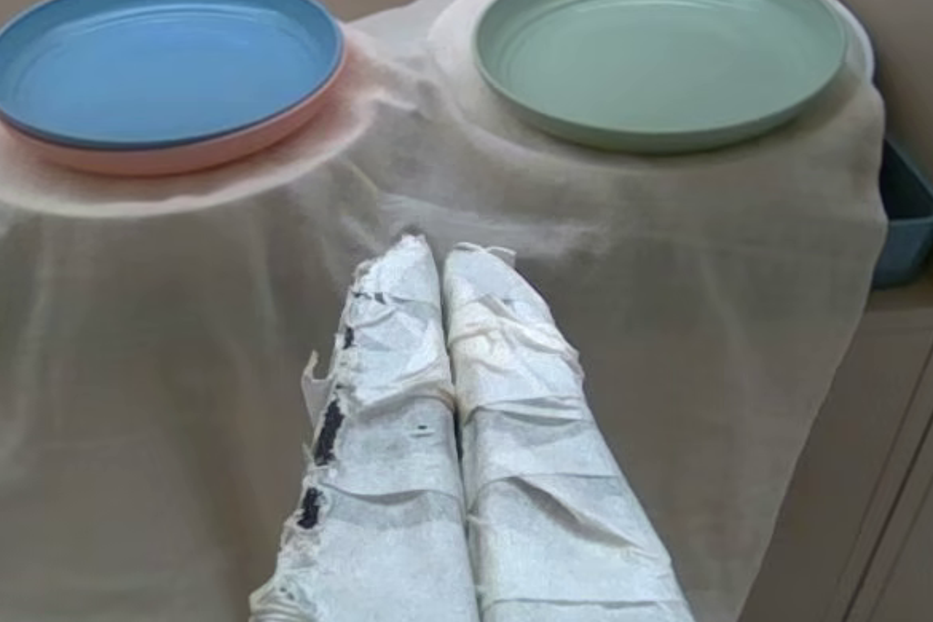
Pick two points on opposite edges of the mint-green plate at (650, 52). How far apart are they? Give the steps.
Physical size ≈ 19.9 cm
Opposite edges: (479, 66), (845, 38)
Size in the image = √((845 - 479)² + (66 - 38)²) = 367 px
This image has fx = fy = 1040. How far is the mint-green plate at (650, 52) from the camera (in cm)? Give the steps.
Distance = focal length × physical size / size in the image = 1040 × 19.9 / 367 = 56.4 cm
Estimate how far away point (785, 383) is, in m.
0.540
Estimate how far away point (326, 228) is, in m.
0.514
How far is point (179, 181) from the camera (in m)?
0.517
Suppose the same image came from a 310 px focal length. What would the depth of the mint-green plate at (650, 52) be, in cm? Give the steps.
Distance = focal length × physical size / size in the image = 310 × 19.9 / 367 = 16.8 cm
